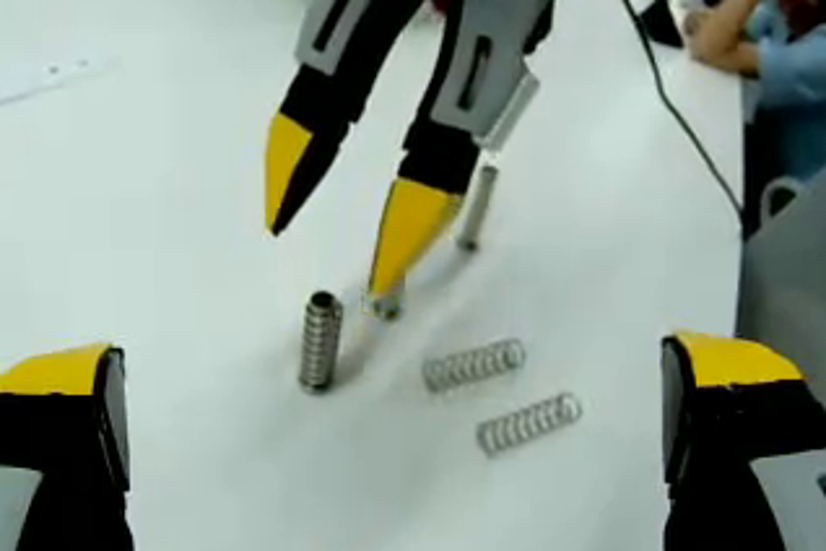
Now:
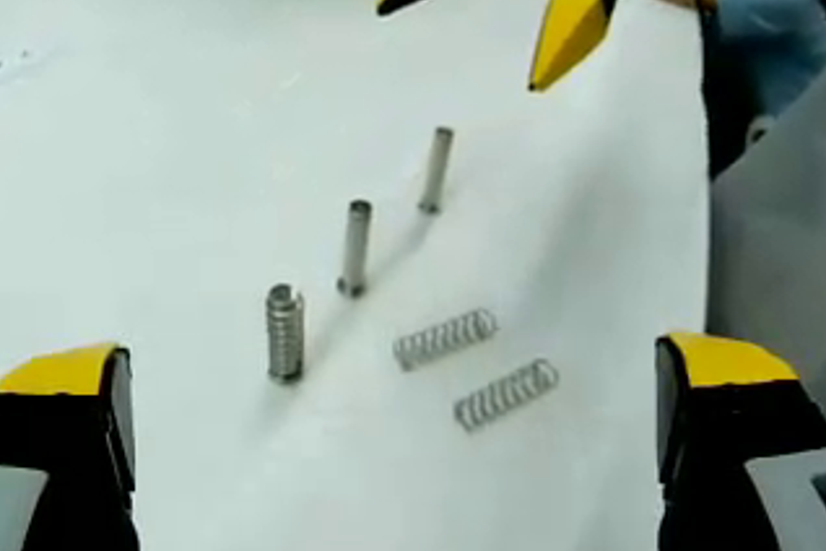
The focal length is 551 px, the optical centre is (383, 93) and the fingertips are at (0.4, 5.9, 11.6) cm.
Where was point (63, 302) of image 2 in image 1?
[92, 304]
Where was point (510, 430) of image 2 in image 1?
[530, 457]
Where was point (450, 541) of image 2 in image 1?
out of view
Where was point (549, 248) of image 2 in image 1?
[582, 288]
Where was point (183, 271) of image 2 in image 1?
[219, 280]
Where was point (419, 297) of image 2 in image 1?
[452, 325]
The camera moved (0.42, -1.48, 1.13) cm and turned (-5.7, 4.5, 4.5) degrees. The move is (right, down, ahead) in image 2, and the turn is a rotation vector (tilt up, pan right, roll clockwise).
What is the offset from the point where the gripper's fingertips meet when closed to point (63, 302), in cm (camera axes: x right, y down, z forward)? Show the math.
In image 1: (92, 304)
Lens distortion: too large to triangulate
Estimated depth ≈ 23.9 cm
Right of the camera ≈ -16.8 cm
Down from the camera ≈ 11.0 cm
Offset = (right, down, depth) - fingertips = (-16.8, 11.0, 23.9) - (0.4, 5.9, 11.6) = (-17.2, 5.1, 12.3) cm
Is that point where the fingertips would close? no
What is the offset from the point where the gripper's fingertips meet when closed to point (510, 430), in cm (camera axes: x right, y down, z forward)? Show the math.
In image 1: (530, 457)
Lens distortion: too large to triangulate
Estimated depth ≈ 21.3 cm
Right of the camera ≈ 5.8 cm
Down from the camera ≈ 15.4 cm
Offset = (right, down, depth) - fingertips = (5.8, 15.4, 21.3) - (0.4, 5.9, 11.6) = (5.4, 9.5, 9.7) cm
Is that point where the fingertips would close? no
